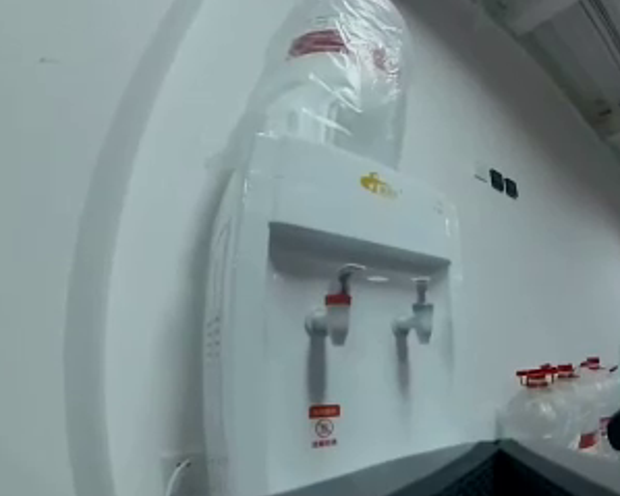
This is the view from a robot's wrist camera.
closer to camera: pixel (x=193, y=445) or pixel (x=589, y=316)?
Pixel (x=193, y=445).
closer to camera: pixel (x=585, y=293) or pixel (x=247, y=397)?
Pixel (x=247, y=397).
closer to camera: pixel (x=312, y=349) or pixel (x=477, y=121)?
Pixel (x=312, y=349).
